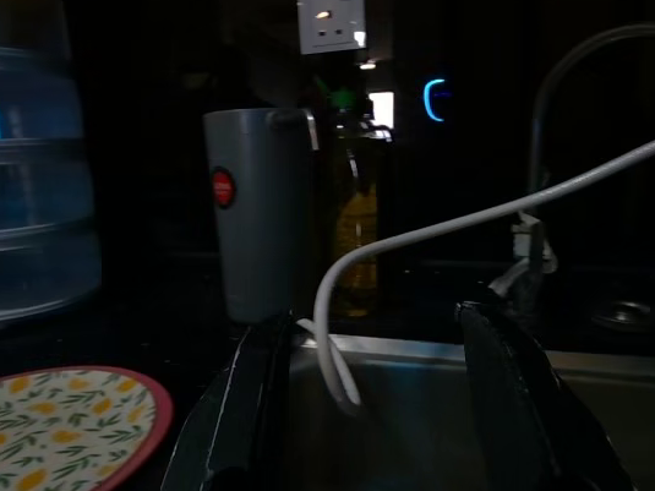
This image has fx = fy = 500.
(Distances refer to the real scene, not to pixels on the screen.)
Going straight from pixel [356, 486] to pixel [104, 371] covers 32.1cm.
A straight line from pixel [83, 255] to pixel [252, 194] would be 27.7cm long.
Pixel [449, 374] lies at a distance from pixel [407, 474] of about 13.8cm.
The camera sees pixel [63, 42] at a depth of 63.9cm.
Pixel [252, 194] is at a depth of 55.1cm.
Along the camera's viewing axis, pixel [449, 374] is 54.2cm out.
